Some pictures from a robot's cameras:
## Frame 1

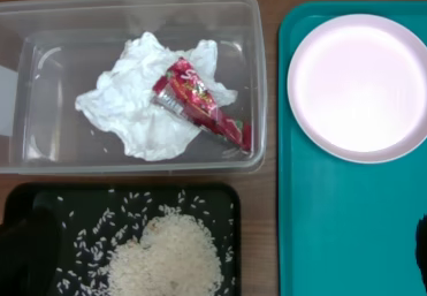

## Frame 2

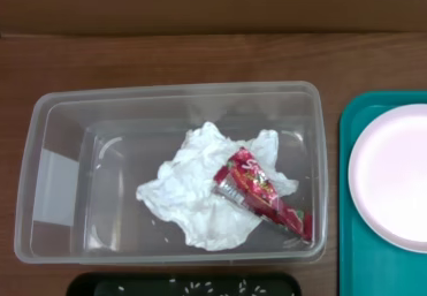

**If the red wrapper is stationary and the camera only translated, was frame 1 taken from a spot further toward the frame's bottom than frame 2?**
yes

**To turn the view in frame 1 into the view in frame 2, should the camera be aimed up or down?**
up

